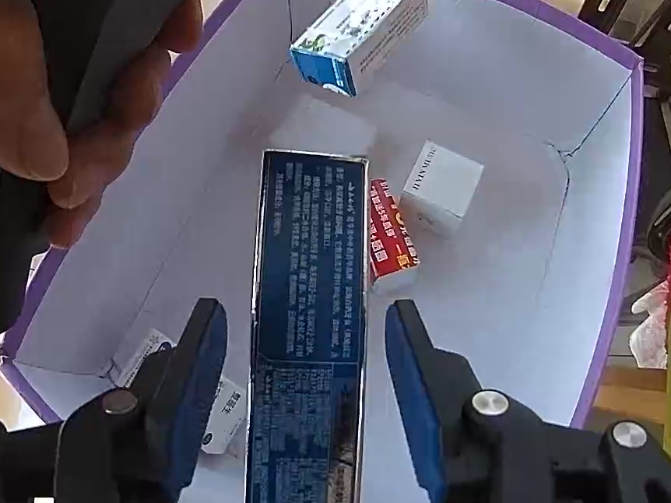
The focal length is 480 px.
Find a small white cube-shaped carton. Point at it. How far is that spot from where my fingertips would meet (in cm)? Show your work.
Where the fingertips would meet: pixel (308, 342), depth: about 12.9 cm
Small white cube-shaped carton: pixel (440, 188), depth: about 27.4 cm
Ahead = object depth - fingertip depth = 27.4 - 12.9 = 14.5 cm
Right of the fingertips: about 7.9 cm
Down from the fingertips: about -5.0 cm
Straight-line distance = sqrt(ahead^2 + right^2 + down^2) = sqrt(14.5^2 + 7.9^2 + (-5.0)^2) = 17.3 cm
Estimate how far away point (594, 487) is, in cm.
6.1
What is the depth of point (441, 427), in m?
0.075
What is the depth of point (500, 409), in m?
0.076
